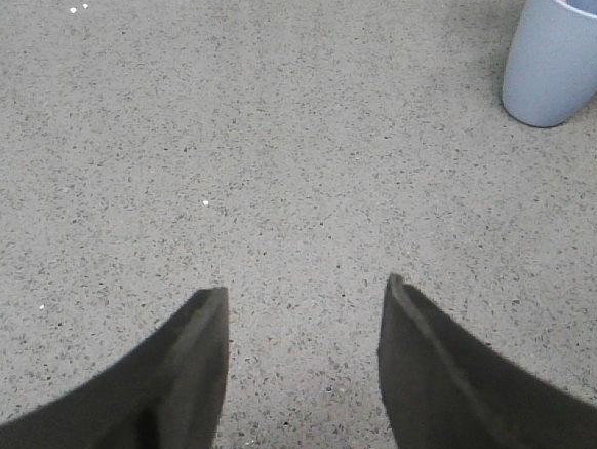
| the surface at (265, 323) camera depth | 29.9 centimeters. |
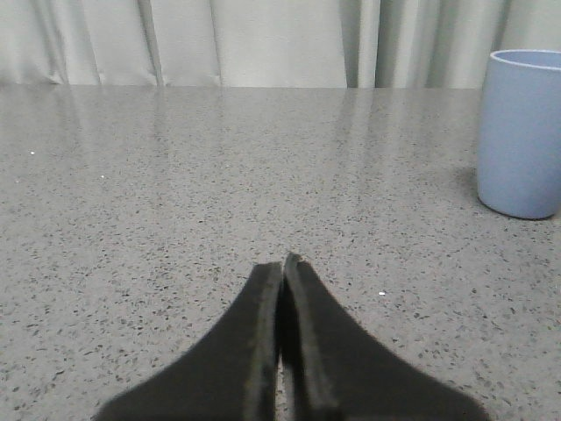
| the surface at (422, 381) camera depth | 6.4 centimeters. |
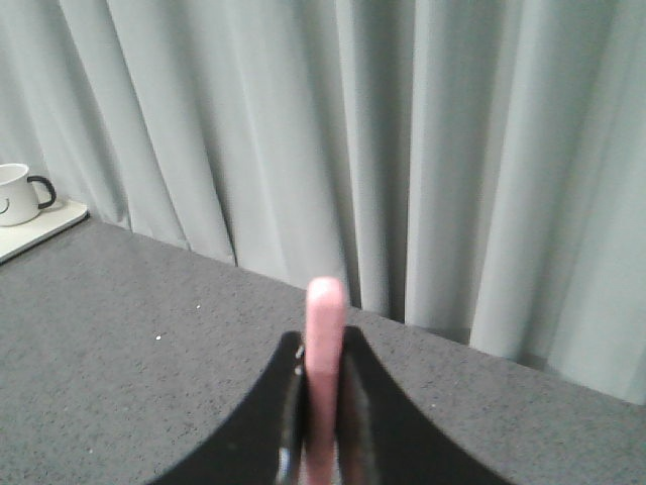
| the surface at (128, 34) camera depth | 61.0 centimeters. |
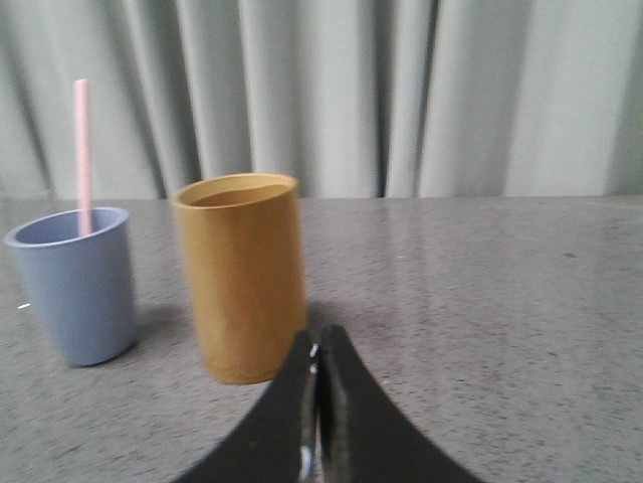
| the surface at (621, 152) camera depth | 61.3 centimeters. |
